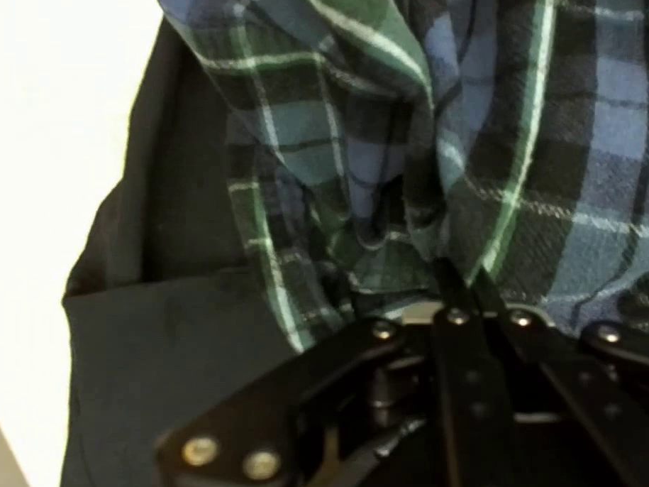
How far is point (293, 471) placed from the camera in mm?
87

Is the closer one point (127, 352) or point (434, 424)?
point (434, 424)

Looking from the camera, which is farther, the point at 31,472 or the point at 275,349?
the point at 31,472

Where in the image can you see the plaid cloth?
(630, 148)

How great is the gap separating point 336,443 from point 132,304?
19.5 cm

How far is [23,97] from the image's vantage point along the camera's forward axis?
0.295 m

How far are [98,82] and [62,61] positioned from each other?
2.3 centimetres

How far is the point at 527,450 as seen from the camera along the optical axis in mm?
83

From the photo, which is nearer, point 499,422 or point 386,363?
point 499,422

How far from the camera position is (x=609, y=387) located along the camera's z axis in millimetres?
91

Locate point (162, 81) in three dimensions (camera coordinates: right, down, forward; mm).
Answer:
(-80, -81, 267)

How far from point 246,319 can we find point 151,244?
2.52 inches

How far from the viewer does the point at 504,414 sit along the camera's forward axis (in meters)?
0.086

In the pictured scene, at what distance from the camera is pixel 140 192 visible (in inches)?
10.73

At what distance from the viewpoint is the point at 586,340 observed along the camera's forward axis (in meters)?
0.115

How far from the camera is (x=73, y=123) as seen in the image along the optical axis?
0.957 feet

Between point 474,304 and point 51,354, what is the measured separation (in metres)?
0.279

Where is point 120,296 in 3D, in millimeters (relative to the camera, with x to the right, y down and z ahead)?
(-103, 27, 274)
